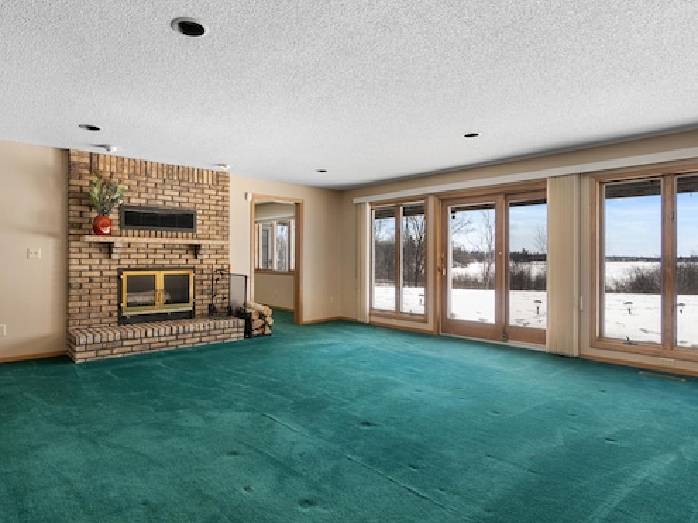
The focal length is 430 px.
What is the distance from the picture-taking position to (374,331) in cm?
688

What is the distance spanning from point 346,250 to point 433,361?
3.64 m

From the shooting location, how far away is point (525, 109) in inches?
153

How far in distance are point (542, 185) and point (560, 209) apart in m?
0.46

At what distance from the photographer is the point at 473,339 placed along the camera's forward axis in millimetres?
6388

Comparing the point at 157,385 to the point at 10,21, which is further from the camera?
the point at 157,385

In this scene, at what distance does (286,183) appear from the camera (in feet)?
24.3

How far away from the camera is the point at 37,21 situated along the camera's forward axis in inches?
87.1

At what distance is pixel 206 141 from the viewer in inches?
184

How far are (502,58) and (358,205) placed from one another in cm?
509

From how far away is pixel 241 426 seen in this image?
2925mm

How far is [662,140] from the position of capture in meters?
4.83

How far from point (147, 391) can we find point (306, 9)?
3221 mm

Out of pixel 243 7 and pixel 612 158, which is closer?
pixel 243 7

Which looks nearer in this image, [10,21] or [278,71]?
[10,21]

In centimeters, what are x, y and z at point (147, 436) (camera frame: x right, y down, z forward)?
(-133, 115, 269)

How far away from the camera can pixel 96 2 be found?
2075 millimetres

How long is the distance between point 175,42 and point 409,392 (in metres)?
3.21

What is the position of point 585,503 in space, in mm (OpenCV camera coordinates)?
(1136, 1174, 2187)

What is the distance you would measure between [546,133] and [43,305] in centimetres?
602

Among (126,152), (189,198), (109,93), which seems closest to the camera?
(109,93)

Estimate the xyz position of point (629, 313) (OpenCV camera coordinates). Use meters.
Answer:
(3.20, 0.60, 5.23)

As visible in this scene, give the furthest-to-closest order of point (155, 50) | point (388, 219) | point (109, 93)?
1. point (388, 219)
2. point (109, 93)
3. point (155, 50)
